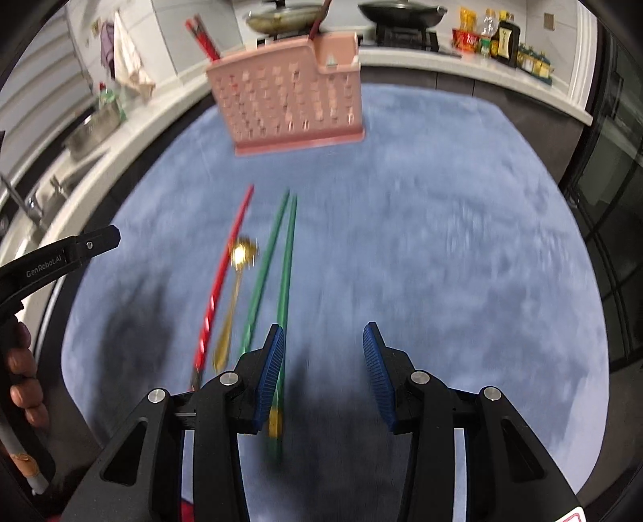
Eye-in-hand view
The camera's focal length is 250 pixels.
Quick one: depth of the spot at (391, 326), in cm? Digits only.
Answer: 17.2
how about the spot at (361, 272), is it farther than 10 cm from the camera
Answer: yep
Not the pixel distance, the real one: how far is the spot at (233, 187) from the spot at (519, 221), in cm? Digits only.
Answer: 33.0
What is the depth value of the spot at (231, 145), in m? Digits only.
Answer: 0.341
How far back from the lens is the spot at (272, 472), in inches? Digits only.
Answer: 5.0
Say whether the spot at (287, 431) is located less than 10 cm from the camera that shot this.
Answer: nope
